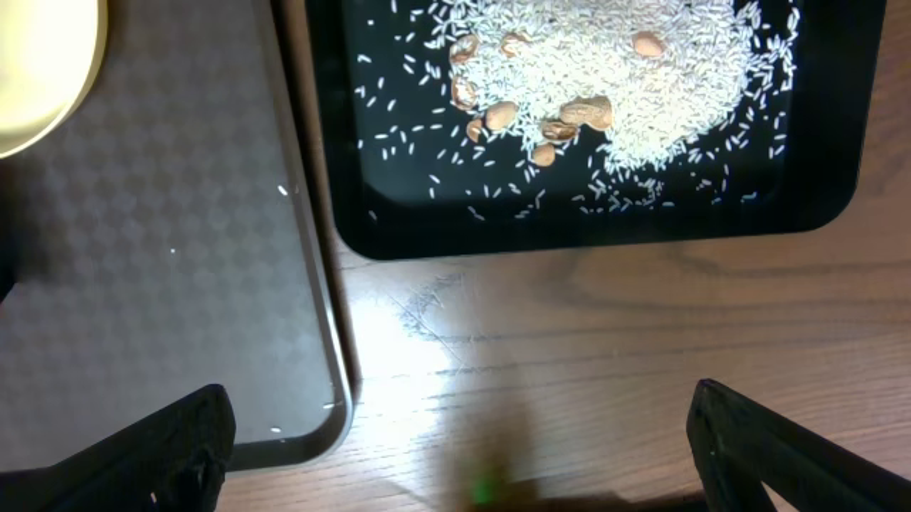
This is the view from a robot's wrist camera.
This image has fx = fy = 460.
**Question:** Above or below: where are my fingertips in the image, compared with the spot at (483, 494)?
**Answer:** The fingertips appear above the spot at (483, 494) in the image.

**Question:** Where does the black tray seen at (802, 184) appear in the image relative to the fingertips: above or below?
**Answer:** The black tray seen at (802, 184) appears above the fingertips in the image.

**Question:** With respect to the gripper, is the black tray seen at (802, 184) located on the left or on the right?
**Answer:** Easy: right.

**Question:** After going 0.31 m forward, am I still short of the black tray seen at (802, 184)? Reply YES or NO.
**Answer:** NO.

